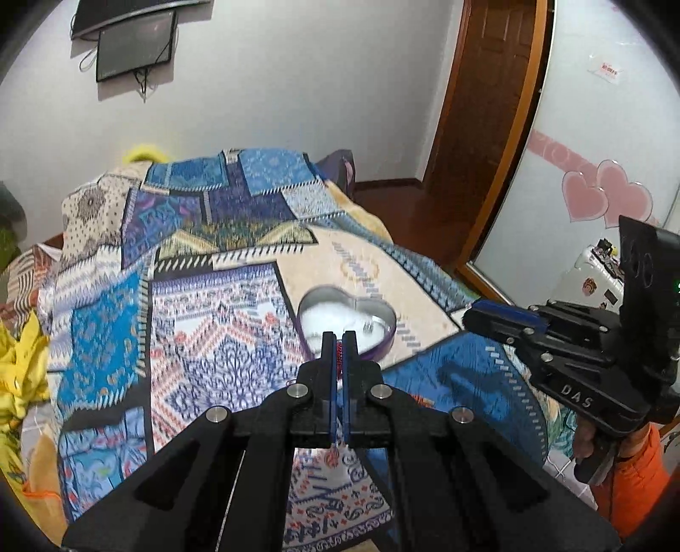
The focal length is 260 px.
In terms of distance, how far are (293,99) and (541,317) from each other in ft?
5.051

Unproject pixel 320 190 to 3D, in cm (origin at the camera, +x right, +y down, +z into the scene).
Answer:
(-5.5, -23.2, 69.6)

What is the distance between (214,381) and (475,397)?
259 millimetres

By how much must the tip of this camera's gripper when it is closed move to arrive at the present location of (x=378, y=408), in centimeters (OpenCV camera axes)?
(1.2, 0.7, -5.7)

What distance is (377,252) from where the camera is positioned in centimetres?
39.6

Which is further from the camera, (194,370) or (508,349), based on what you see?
(508,349)

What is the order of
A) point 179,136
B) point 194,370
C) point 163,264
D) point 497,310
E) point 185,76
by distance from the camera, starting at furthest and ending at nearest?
1. point 179,136
2. point 185,76
3. point 163,264
4. point 194,370
5. point 497,310

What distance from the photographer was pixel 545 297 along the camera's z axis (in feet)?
2.980

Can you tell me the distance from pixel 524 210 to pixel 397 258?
934 millimetres

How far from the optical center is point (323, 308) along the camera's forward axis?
0.283 metres

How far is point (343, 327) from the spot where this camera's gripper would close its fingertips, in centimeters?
13.8

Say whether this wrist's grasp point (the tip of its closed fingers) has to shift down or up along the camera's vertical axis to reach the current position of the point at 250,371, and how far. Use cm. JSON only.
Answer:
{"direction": "down", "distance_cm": 6.1}

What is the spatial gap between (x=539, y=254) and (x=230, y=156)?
4.154ft

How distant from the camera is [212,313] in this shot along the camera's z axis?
0.271 metres

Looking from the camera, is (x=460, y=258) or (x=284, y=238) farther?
(x=460, y=258)

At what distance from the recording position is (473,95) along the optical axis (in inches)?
54.39

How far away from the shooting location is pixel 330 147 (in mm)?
1575

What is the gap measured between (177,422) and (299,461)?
107 mm

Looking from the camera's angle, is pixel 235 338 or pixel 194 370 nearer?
pixel 194 370

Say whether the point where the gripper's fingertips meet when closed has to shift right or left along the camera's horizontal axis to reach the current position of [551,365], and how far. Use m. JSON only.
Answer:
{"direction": "right", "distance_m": 0.107}

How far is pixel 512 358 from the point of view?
26.2 cm

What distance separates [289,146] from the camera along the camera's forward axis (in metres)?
1.424

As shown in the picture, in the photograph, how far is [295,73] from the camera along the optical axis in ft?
3.653

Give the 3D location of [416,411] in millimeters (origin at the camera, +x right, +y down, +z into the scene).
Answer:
(23, 42, 69)

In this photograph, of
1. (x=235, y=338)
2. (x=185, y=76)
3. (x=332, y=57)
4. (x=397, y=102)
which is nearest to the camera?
(x=235, y=338)

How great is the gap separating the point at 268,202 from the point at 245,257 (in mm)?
350

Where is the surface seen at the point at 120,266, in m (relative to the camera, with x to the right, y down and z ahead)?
(-0.408, -0.015, 0.358)
